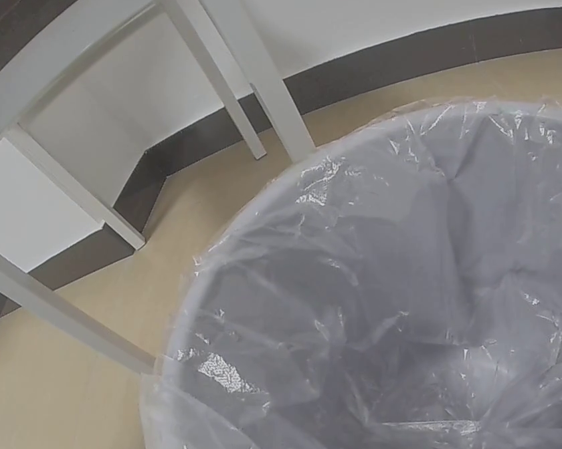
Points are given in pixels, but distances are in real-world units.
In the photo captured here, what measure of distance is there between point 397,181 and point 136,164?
822 millimetres

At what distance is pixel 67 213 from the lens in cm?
69.3

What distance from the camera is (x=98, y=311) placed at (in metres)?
0.680

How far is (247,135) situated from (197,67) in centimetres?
20.8

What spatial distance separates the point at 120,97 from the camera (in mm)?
818

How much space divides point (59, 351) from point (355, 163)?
77.3 cm

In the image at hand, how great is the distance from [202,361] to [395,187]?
0.417 ft

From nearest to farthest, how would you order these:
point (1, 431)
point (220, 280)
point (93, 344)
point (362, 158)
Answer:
point (220, 280) → point (362, 158) → point (93, 344) → point (1, 431)

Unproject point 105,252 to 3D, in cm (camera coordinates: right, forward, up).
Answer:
(-40.4, 76.3, -4.5)

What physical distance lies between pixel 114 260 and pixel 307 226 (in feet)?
2.396

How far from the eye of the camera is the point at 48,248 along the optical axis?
0.769 metres

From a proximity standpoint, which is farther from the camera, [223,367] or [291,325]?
[291,325]

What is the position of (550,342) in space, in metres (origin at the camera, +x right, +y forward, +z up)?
(0.168, 0.170, -0.061)

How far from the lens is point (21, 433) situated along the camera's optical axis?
1.791 ft

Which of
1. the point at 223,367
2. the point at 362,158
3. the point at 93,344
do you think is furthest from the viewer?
the point at 93,344

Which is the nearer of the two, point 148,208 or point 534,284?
point 534,284

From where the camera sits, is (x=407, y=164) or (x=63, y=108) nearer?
(x=407, y=164)

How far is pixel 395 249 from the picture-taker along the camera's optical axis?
0.609 feet

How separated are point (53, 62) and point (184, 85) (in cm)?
57.5

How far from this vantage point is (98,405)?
48.4 centimetres

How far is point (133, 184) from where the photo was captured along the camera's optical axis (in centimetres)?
83.6

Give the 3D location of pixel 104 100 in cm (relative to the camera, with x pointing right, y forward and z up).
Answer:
(-42.2, 81.9, 32.2)

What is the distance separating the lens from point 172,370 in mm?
126
